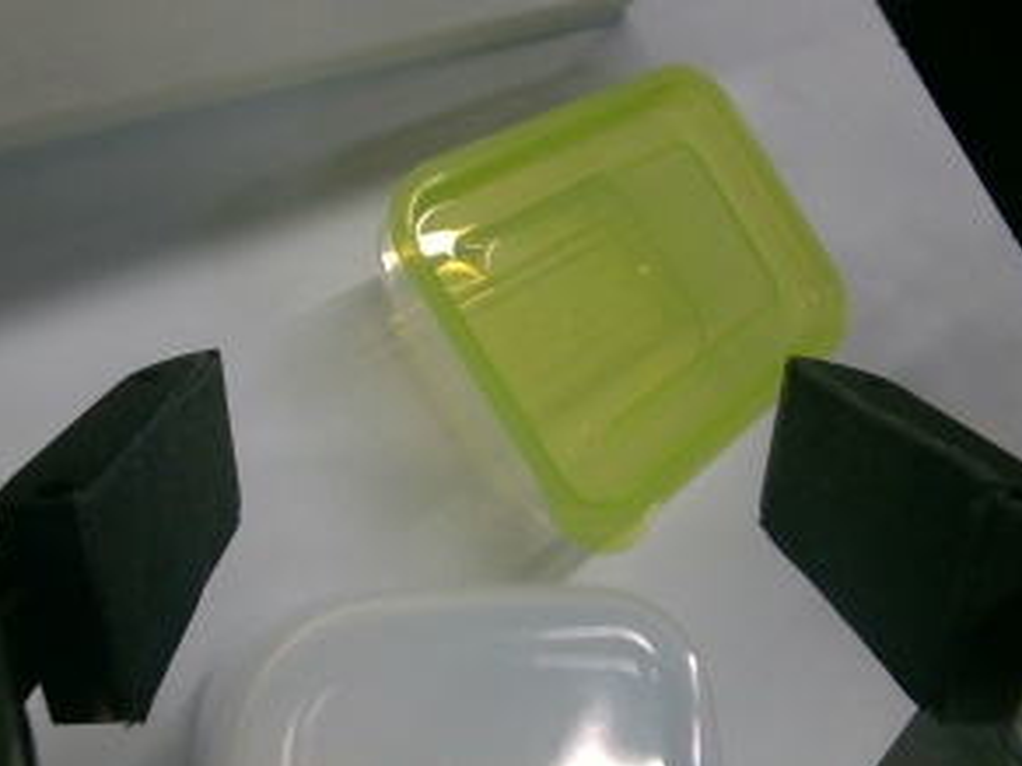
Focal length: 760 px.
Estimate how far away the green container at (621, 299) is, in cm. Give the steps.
Actual size ≈ 14.1 cm
Opposite edges: (441, 406), (786, 193)
Size in pixels = √((786 - 441)² + (406 - 193)²) = 405 px
Distance from the camera = focal length · actual size / size in pixels = 760 · 14.1 / 405 = 26.5 cm
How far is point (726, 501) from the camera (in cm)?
28.2
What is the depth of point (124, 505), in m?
0.077
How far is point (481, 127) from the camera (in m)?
0.277
